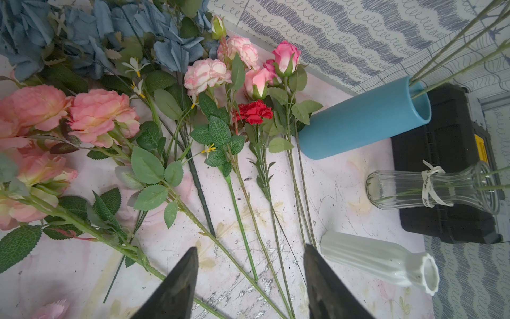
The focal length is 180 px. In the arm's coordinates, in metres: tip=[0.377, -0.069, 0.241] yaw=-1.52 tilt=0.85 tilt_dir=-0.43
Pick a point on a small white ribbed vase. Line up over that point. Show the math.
Small white ribbed vase: pixel (378, 257)
Spot straight below the gripper: (186, 223)
Gap right in the picture ≈ 0.290 m
Gap up in the picture ≈ -0.054 m
Picture right, in the arm's axes = (cos(yaw), sin(yaw)) = (cos(-1.52), sin(-1.52)) = (0.051, -0.999)
Picture up, in the arm's axes = (-sin(yaw), cos(yaw)) = (0.999, 0.051)
Move = gap right × picture right + gap up × picture up = 0.290 × (0.051, -0.999) + (-0.054) × (0.999, 0.051) = (-0.039, -0.292) m
Goal = tip + move = (0.377, -0.069) + (-0.039, -0.292) = (0.338, -0.361) m
Distance to move = √((-0.039)² + (-0.292)²) = 0.295 m
Already lined up (within 0.02 m)? 0.295 ≥ 0.02, so no
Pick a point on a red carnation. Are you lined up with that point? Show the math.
Red carnation: pixel (255, 111)
Spot straight below the gripper: (186, 223)
Gap right in the picture ≈ 0.090 m
Gap up in the picture ≈ 0.174 m
Picture right, in the arm's axes = (cos(yaw), sin(yaw)) = (cos(-1.52), sin(-1.52)) = (0.051, -0.999)
Picture up, in the arm's axes = (-sin(yaw), cos(yaw)) = (0.999, 0.051)
Move = gap right × picture right + gap up × picture up = 0.090 × (0.051, -0.999) + 0.174 × (0.999, 0.051) = (0.178, -0.081) m
Goal = tip + move = (0.377, -0.069) + (0.178, -0.081) = (0.555, -0.150) m
Distance to move = √(0.178² + (-0.081)²) = 0.196 m
Lined up (within 0.02 m)? 0.196 ≥ 0.02, so no
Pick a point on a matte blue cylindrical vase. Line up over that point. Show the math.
Matte blue cylindrical vase: pixel (381, 113)
Spot straight below the gripper: (186, 223)
Gap right in the picture ≈ 0.241 m
Gap up in the picture ≈ 0.149 m
Picture right, in the arm's axes = (cos(yaw), sin(yaw)) = (cos(-1.52), sin(-1.52)) = (0.051, -0.999)
Picture up, in the arm's axes = (-sin(yaw), cos(yaw)) = (0.999, 0.051)
Move = gap right × picture right + gap up × picture up = 0.241 × (0.051, -0.999) + 0.149 × (0.999, 0.051) = (0.161, -0.233) m
Goal = tip + move = (0.377, -0.069) + (0.161, -0.233) = (0.538, -0.302) m
Distance to move = √(0.161² + (-0.233)²) = 0.283 m
Already lined up (within 0.02 m)? 0.283 ≥ 0.02, so no
